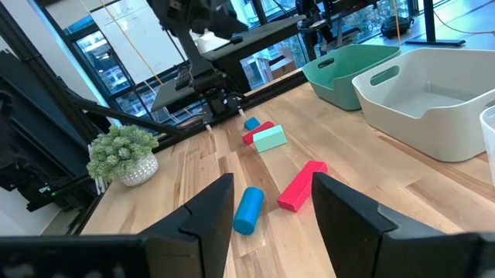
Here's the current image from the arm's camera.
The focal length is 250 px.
To bring the camera into contact with one of the light teal cube seen at (x=268, y=139) or the red bar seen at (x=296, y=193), which needs more travel?
the light teal cube

Which direction, right or left, would the red bar travel in this view if relocated farther from the gripper on the same side?
right

If each object's y is its pixel distance from the top edge of the image, which is nearer zero, the red bar or the light teal cube seen at (x=268, y=139)?
the light teal cube

